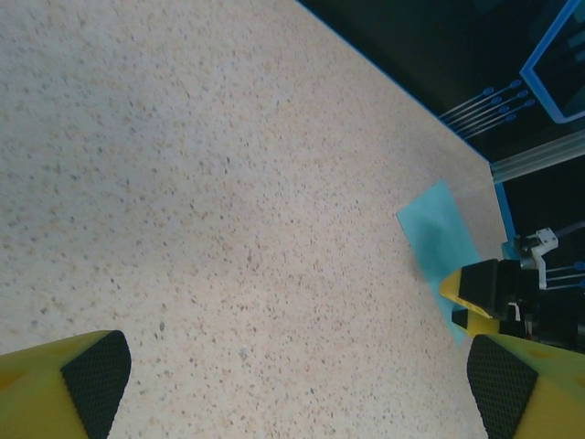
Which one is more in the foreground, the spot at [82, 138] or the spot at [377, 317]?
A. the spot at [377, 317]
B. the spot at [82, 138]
B
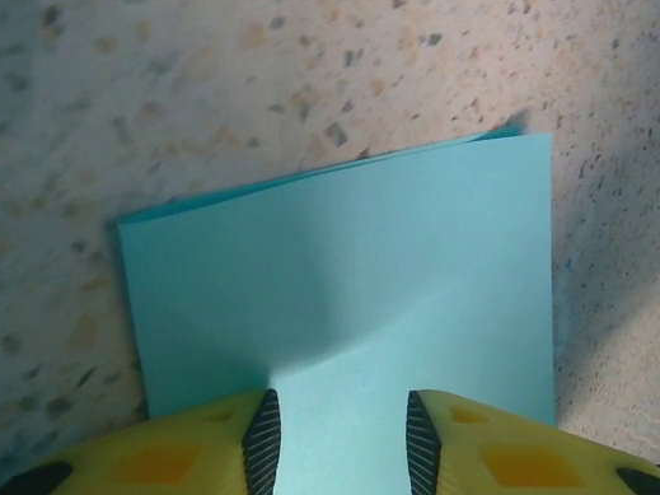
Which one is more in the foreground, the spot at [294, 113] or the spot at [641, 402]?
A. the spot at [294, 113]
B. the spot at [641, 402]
A
